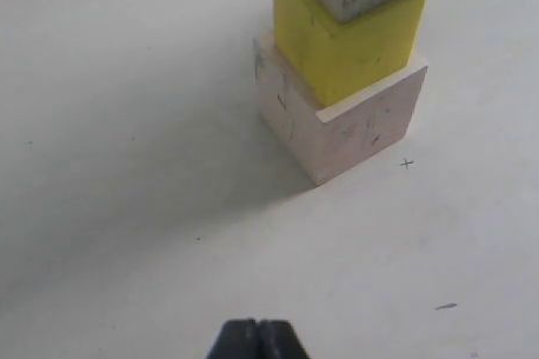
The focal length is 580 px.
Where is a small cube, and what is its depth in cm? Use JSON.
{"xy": [331, 138], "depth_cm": 35.9}
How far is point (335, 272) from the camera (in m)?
0.379
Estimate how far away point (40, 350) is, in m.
0.365
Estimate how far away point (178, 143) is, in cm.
43.3
